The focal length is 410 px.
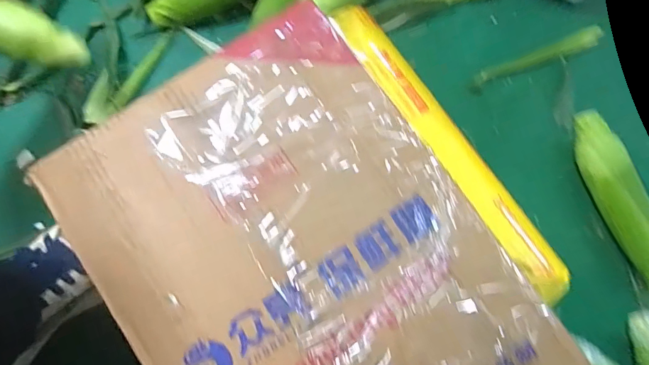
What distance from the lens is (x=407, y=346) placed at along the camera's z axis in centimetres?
33.6

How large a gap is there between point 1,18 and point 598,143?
2.288ft

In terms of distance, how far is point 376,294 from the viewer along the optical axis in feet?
1.132

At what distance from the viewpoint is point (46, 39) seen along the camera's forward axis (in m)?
0.445

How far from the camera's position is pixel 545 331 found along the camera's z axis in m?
0.340

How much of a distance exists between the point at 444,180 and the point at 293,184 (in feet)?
0.432

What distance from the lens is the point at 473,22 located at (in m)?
0.600

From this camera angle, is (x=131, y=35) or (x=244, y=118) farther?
(x=131, y=35)

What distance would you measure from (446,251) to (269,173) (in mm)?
166

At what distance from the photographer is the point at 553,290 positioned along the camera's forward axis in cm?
45.3

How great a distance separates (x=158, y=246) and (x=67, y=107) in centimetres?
36.2

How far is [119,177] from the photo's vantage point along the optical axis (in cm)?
36.1

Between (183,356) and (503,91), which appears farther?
(503,91)

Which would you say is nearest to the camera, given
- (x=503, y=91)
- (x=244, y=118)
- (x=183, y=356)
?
(x=183, y=356)

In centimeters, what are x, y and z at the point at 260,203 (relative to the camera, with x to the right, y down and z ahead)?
(-5.5, 1.8, 35.5)

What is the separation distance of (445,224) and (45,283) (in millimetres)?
426

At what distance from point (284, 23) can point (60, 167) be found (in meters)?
0.236

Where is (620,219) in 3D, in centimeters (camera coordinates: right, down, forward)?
(37.2, 4.6, 51.9)

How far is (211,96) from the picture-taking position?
0.366 m

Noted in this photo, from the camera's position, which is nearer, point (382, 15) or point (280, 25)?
point (280, 25)

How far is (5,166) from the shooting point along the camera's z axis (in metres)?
0.569

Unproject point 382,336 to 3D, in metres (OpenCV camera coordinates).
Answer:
(0.047, 0.126, 0.338)

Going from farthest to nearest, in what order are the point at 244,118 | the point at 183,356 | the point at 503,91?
the point at 503,91, the point at 244,118, the point at 183,356
